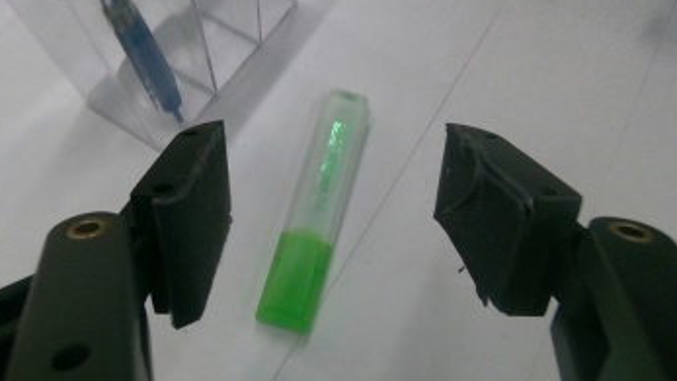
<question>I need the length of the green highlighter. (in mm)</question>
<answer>119 millimeters.</answer>
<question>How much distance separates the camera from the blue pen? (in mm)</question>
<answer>150 millimeters.</answer>
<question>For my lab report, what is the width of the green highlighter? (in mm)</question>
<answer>25 millimeters.</answer>
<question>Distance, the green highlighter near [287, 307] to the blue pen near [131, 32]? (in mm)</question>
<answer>121 millimeters.</answer>
